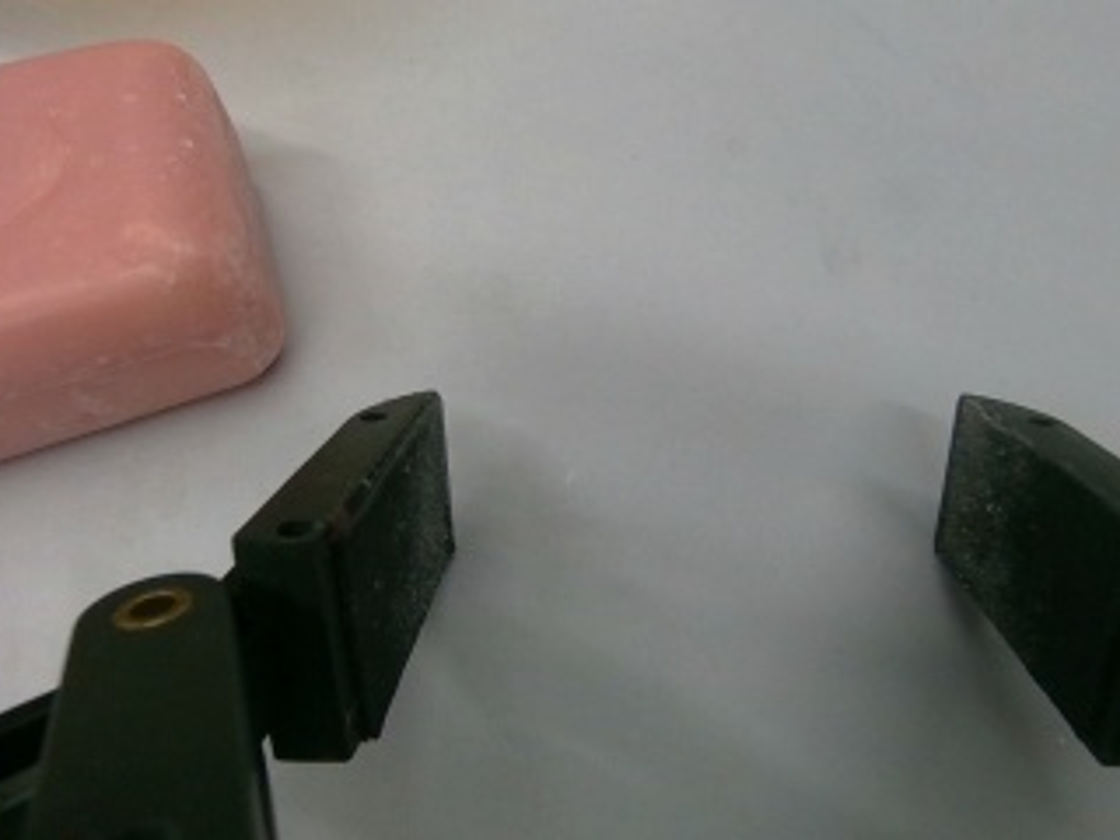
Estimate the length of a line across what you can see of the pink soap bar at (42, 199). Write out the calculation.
Actual span ≈ 5.4 cm
Edge pixels: (12, 63), (93, 429)
Span in pixels = √((93 - 12)² + (429 - 63)²) = 375 px
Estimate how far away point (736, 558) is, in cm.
10.6
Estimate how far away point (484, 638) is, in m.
0.100
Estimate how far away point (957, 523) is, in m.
0.092
